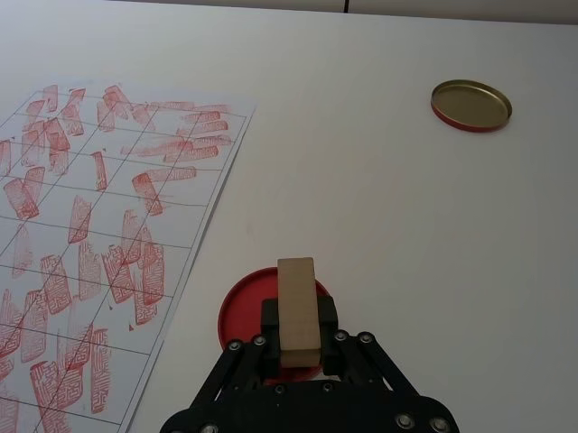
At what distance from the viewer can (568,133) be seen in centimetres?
28.7

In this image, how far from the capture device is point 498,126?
285 millimetres

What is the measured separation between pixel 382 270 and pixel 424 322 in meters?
0.04

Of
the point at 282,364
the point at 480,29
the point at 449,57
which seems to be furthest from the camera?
the point at 480,29

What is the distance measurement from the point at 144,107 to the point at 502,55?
34.7cm

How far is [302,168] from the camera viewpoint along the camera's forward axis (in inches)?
10.45

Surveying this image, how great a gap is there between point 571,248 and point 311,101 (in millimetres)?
218

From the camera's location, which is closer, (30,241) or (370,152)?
(30,241)

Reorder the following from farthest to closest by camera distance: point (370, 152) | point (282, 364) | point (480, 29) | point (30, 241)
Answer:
point (480, 29)
point (370, 152)
point (30, 241)
point (282, 364)

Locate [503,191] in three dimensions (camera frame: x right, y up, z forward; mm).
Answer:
(156, 18, 253)

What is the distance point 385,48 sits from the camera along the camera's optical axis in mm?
358

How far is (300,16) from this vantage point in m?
0.39

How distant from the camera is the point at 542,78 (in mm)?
329

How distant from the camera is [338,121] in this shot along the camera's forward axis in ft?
0.97

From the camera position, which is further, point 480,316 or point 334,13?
point 334,13

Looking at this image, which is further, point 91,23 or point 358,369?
point 91,23

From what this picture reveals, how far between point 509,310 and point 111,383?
222 millimetres

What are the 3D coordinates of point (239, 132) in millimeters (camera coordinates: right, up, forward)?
(-37, 69, 287)

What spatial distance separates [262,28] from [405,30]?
0.502ft

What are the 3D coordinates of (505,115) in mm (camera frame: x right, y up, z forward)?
(184, 86, 295)

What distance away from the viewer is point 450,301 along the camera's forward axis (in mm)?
207

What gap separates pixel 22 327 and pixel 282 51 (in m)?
0.31

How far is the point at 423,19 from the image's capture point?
15.38 inches
